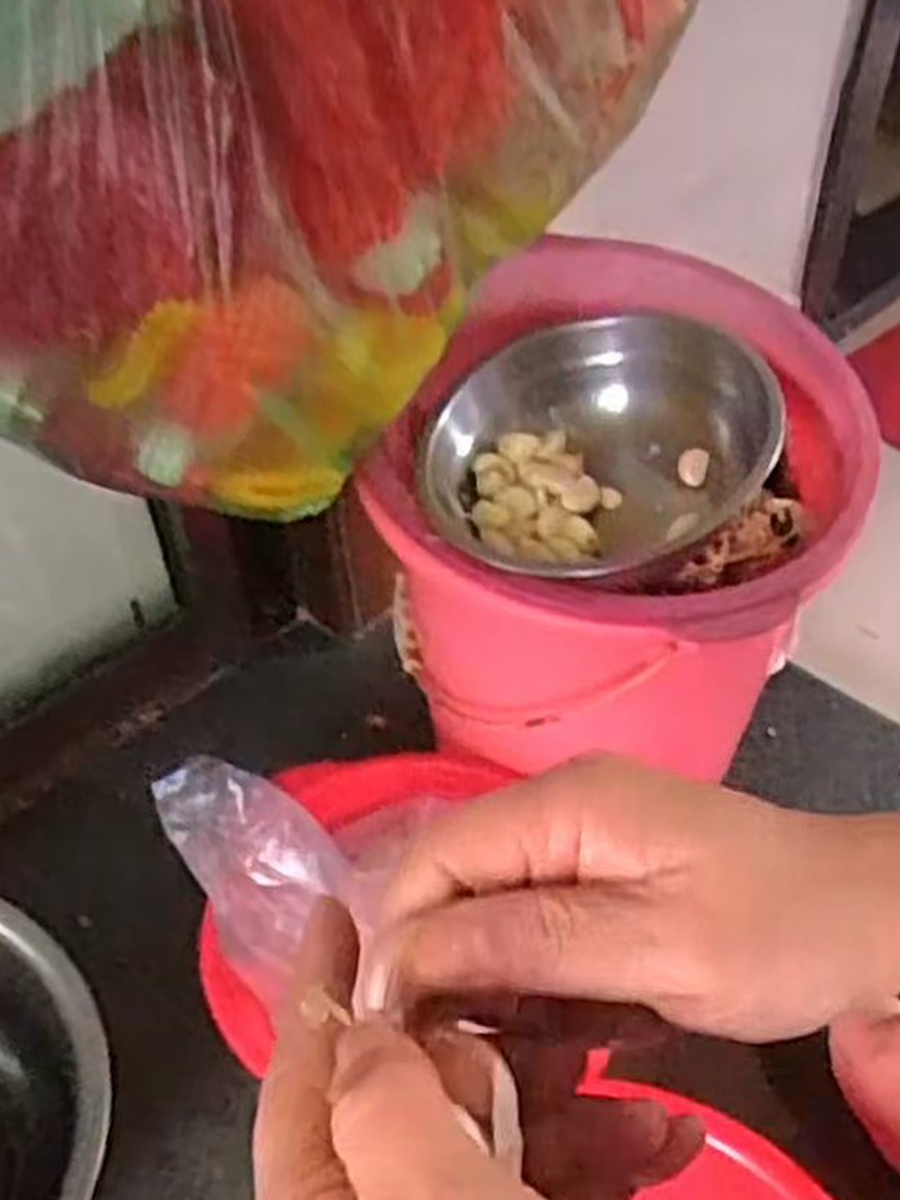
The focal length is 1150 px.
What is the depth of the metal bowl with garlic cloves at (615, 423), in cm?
69.8
